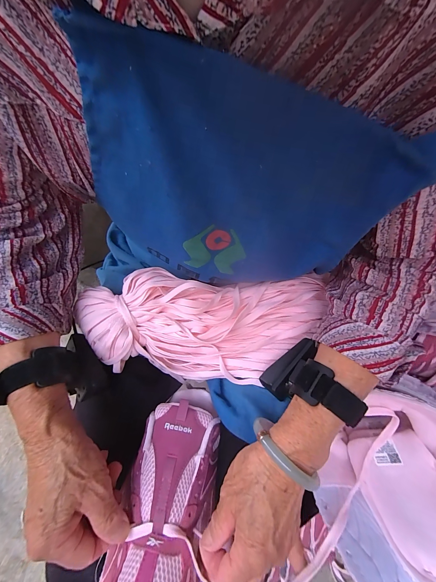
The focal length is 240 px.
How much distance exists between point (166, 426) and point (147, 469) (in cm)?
4.2

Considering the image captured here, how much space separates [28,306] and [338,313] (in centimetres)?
29.0

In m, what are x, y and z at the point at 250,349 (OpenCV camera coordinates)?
(0.038, 0.069, 0.285)

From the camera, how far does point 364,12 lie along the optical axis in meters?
0.118

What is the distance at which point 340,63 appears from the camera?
133 mm

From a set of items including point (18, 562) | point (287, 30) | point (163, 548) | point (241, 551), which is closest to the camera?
point (287, 30)

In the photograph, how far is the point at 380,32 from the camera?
0.119 metres

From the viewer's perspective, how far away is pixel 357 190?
15.7cm

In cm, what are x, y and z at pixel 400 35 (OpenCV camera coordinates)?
(8.9, -12.5, 11.9)

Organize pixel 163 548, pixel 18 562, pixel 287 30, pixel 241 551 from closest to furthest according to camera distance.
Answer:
pixel 287 30 → pixel 241 551 → pixel 163 548 → pixel 18 562

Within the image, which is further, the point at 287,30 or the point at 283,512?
the point at 283,512

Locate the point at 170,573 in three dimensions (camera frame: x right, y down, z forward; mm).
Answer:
(-40, 238, 206)

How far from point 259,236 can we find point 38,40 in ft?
0.650

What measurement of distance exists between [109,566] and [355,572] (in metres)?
0.212

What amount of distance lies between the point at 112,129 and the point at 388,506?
40.6 centimetres

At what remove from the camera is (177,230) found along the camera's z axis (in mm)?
233

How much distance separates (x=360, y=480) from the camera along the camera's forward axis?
0.820 ft

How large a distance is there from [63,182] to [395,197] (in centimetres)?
26.5

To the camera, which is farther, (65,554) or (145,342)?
(145,342)

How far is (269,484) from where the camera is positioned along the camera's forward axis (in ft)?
0.613

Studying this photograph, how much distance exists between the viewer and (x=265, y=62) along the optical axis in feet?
0.428

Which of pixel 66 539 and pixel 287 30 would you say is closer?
pixel 287 30

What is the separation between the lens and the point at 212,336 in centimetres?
27.7
